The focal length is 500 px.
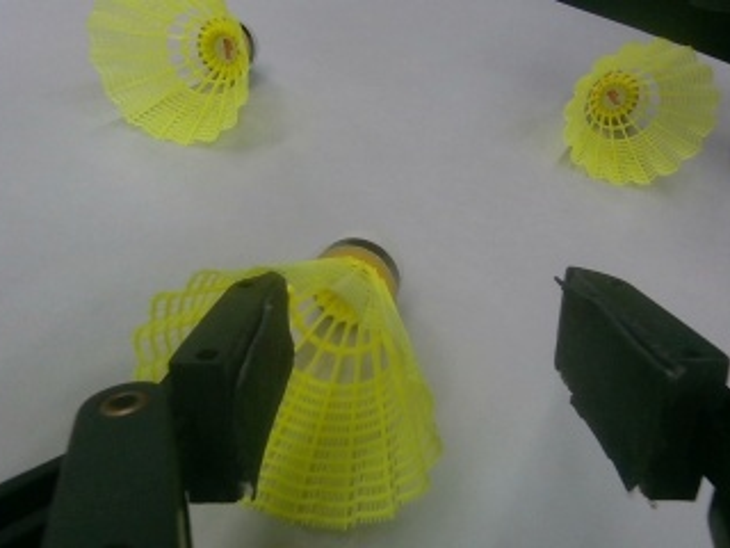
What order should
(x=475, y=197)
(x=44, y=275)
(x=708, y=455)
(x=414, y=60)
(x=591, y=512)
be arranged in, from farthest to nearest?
(x=414, y=60) > (x=475, y=197) > (x=44, y=275) > (x=591, y=512) > (x=708, y=455)

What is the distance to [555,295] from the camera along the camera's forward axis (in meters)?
0.18

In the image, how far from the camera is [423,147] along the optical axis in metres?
0.24

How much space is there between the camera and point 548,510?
126 mm

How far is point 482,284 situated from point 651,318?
10.3 cm

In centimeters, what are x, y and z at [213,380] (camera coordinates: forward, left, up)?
(6.8, 2.1, -1.5)

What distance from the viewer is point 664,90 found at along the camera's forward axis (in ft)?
0.76

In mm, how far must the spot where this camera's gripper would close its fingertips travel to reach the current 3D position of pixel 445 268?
71

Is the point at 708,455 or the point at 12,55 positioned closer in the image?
the point at 708,455

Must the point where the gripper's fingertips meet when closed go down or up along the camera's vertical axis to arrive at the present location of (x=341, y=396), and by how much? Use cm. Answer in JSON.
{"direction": "down", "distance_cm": 2.5}

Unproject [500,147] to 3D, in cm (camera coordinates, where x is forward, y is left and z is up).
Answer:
(24.7, -6.8, 6.4)

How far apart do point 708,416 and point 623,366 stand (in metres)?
0.01

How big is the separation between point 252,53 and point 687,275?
222 millimetres

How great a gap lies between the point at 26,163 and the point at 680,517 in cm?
24.4

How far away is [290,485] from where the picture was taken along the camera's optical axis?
0.392 ft

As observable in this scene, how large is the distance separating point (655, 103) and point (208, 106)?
0.697 feet

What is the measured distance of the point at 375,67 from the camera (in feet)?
0.94

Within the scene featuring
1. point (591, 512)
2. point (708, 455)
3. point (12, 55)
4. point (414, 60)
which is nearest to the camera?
point (708, 455)

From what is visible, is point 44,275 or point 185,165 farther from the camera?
point 185,165

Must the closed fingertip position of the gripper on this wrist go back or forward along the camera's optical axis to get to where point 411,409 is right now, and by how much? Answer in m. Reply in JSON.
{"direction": "forward", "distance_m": 0.024}

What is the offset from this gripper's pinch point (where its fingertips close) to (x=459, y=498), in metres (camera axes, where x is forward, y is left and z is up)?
(0.013, -0.011, -0.051)

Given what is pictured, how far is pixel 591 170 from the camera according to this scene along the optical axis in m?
0.24

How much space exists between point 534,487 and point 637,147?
18.8 centimetres

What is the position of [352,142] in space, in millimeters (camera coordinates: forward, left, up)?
(229, 6, 61)

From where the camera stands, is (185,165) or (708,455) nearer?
(708,455)

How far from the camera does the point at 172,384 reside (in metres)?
0.07

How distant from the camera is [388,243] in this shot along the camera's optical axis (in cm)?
18.6
